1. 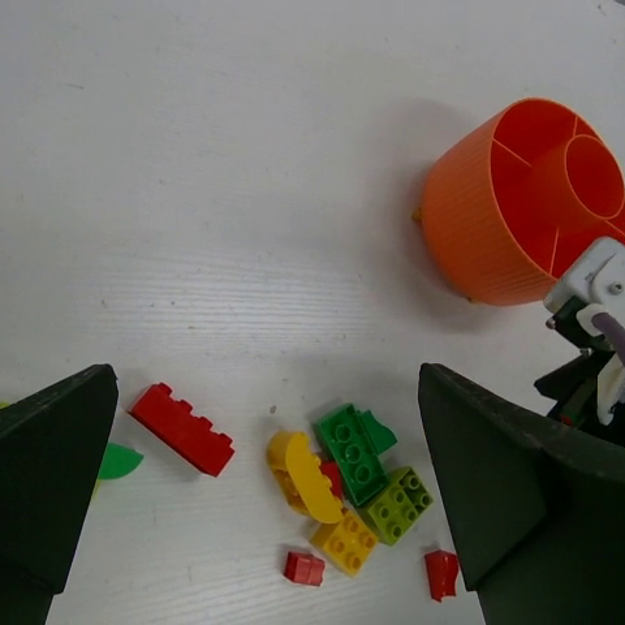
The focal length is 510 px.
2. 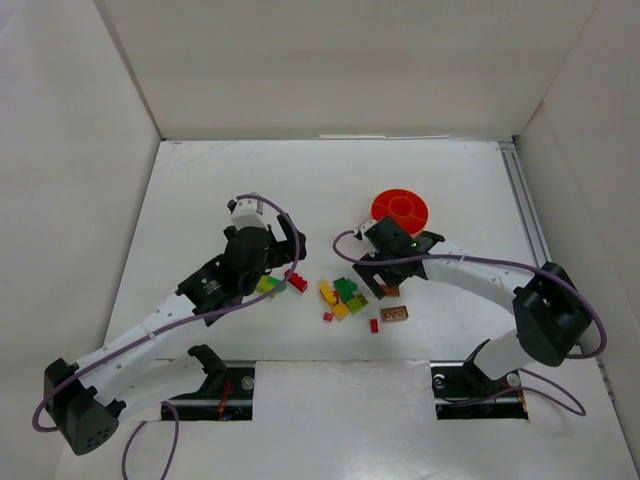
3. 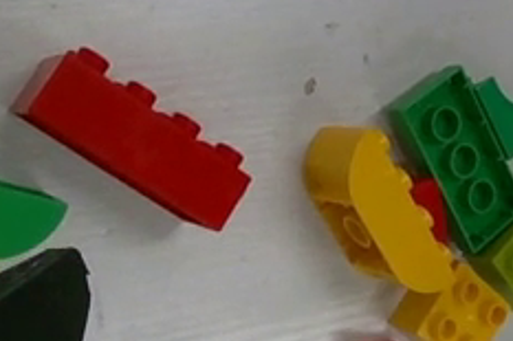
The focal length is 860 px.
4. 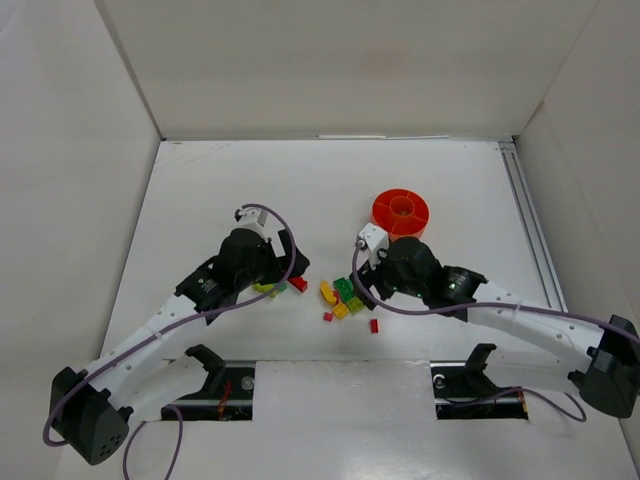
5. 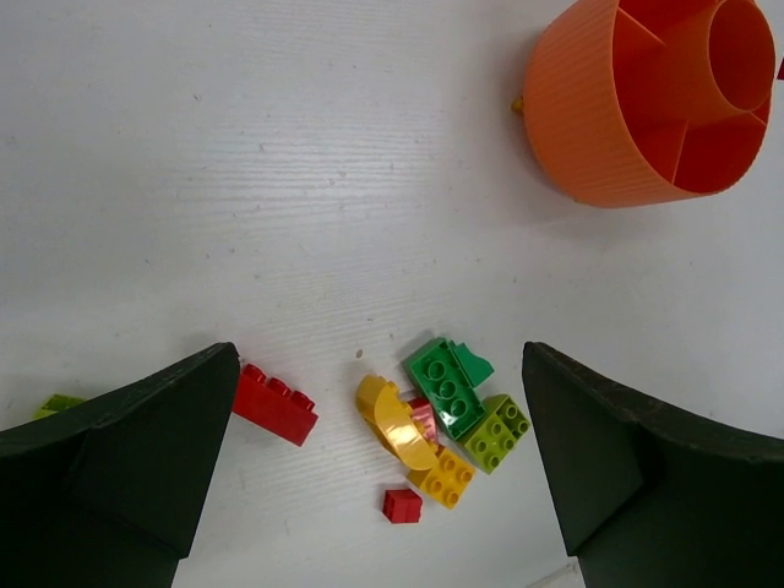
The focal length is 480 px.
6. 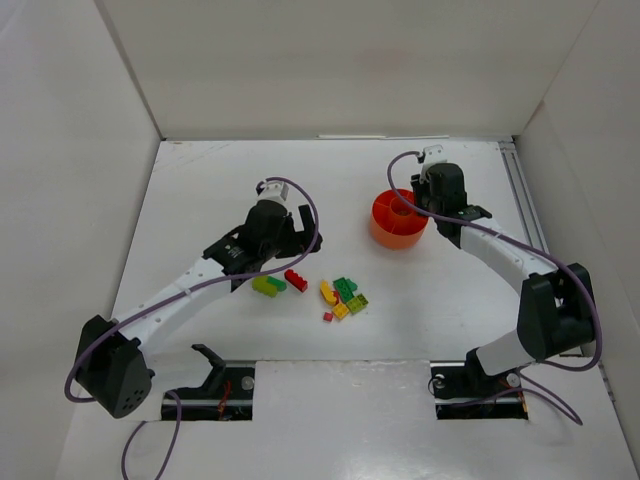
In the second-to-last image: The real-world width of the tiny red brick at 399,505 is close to 2.5 cm.
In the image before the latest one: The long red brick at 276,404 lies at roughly 25.2 cm from the camera.
